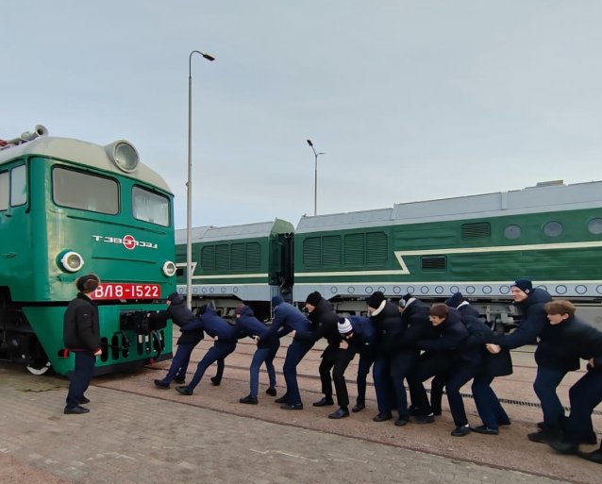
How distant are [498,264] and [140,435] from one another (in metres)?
9.49

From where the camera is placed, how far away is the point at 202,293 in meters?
17.6

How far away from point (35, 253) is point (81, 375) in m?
1.94

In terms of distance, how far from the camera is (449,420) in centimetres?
510

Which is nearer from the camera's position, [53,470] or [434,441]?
[53,470]

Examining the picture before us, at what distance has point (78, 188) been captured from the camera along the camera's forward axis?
22.6 ft

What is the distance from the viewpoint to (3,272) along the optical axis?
680cm

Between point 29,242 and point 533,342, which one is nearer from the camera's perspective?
point 533,342

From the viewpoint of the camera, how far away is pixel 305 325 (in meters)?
5.70

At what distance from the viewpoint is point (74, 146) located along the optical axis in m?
6.97

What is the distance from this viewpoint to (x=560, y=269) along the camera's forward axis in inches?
405

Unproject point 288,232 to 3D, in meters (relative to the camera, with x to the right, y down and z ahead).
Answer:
(-0.46, -0.33, 16.99)

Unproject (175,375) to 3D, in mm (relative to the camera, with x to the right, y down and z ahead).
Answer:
(-1942, 2078, 6807)

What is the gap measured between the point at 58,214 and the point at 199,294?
38.0ft

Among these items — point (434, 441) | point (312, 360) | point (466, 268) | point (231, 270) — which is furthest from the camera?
point (231, 270)

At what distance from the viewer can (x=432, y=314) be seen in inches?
184

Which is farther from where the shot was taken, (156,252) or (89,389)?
(156,252)

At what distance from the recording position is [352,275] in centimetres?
1345

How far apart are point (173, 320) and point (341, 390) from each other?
3006 mm

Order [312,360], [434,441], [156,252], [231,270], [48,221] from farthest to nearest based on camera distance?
1. [231,270]
2. [312,360]
3. [156,252]
4. [48,221]
5. [434,441]

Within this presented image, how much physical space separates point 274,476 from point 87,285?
357 centimetres

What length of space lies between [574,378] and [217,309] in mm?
12809

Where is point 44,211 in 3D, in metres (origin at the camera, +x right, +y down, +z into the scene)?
(-3.57, -0.40, 6.36)
